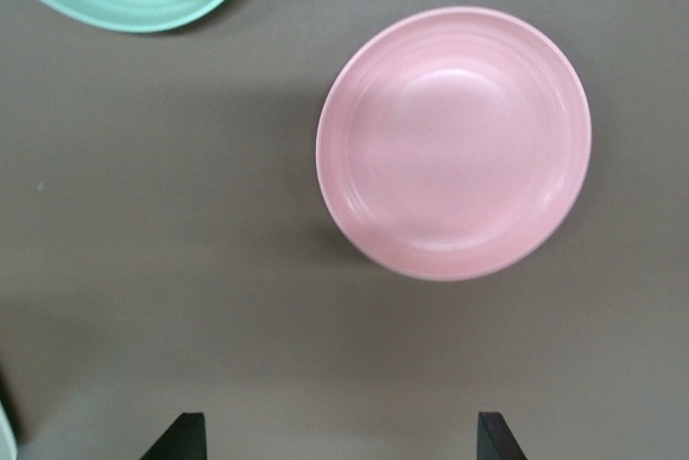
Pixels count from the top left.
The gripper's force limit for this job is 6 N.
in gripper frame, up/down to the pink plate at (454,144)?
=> Up 125mm.
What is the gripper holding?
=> The gripper isn't holding anything.
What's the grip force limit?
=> The grip force limit is 6 N.
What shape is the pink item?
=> Round, like a shallow disc.
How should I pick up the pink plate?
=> Grip it gently by the rim and keep it level as you lift.
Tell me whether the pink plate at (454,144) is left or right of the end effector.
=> Right.
